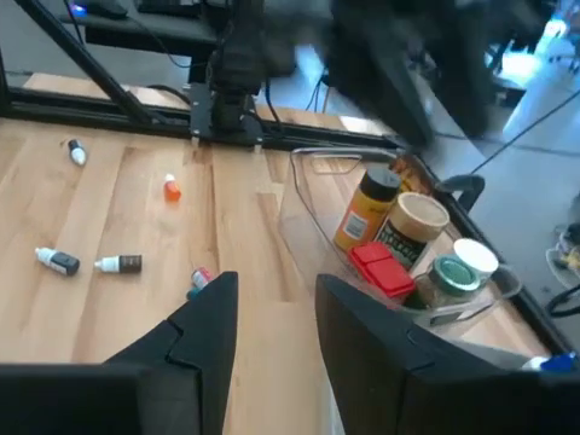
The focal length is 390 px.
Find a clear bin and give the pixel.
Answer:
(318,230)

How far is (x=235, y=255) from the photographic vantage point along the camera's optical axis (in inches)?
18.66

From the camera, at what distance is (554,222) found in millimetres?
2633

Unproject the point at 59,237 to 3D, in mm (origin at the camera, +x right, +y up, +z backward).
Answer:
(-262, -23, -420)

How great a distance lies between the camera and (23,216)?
428mm

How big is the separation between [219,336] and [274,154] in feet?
2.060

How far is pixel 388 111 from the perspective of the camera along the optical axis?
22.2 cm

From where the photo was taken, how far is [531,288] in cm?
204.1

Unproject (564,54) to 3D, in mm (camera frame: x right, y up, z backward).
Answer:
(3359, 2000, -5195)

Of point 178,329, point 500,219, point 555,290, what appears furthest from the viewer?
point 500,219

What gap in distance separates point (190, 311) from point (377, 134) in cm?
81.5

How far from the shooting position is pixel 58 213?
1.471 ft

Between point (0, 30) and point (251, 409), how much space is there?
597 millimetres

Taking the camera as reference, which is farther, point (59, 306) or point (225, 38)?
point (225, 38)

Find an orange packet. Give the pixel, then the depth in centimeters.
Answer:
(405, 177), 51.3 centimeters

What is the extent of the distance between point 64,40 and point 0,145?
174 mm

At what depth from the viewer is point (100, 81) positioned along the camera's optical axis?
567 mm

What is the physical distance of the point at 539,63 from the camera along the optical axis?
5573 mm

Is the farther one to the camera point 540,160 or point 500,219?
point 540,160
